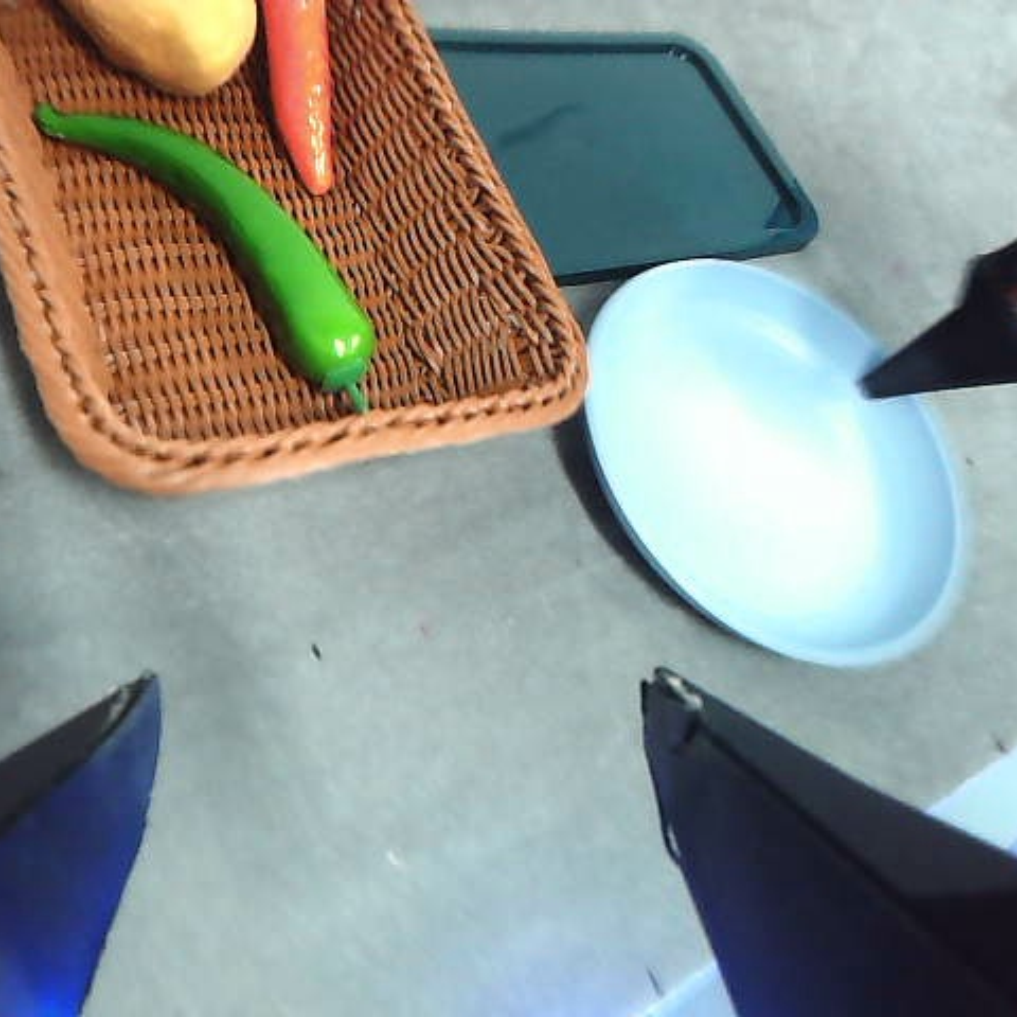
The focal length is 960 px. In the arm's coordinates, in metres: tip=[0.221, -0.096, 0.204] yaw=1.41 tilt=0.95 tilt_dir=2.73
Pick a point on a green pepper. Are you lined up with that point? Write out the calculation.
Green pepper: pixel (232, 236)
Where the gripper would land, going straight down: (193, 945)
Error right in the picture ≈ -0.019 m (as if seen from straight overhead; perspective puts the point's pixel right of the landing spot)
Error up in the picture ≈ 0.239 m
Picture right, in the arm's axes = (cos(yaw), sin(yaw)) = (cos(1.41), sin(1.41)) = (0.160, 0.987)
Picture up, in the arm's axes = (-sin(yaw), cos(yaw)) = (-0.987, 0.160)
Move = error right × picture right + error up × picture up = -0.019 × (0.160, 0.987) + 0.239 × (-0.987, 0.160) = (-0.239, 0.019) m
Target = tip + move = (0.221, -0.096) + (-0.239, 0.019) = (-0.018, -0.077) m
Length of the move = √((-0.239)² + 0.019²) = 0.240 m
Lined up (within 0.02 m)? 0.240 ≥ 0.02, so no
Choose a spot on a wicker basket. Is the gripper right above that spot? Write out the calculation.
Wicker basket: pixel (20, 297)
Where the gripper would land, going straight down: (193, 945)
Error right in the picture ≈ -0.079 m
Error up in the picture ≈ 0.163 m
Picture right, in the arm's axes = (cos(yaw), sin(yaw)) = (cos(1.41), sin(1.41)) = (0.160, 0.987)
Picture up, in the arm's axes = (-sin(yaw), cos(yaw)) = (-0.987, 0.160)
Move = error right × picture right + error up × picture up = -0.079 × (0.160, 0.987) + 0.163 × (-0.987, 0.160) = (-0.174, -0.052) m
Target = tip + move = (0.221, -0.096) + (-0.174, -0.052) = (0.047, -0.148) m
Length of the move = √((-0.174)² + (-0.052)²) = 0.182 m
Lined up (within 0.02 m)? 0.182 ≥ 0.02, so no
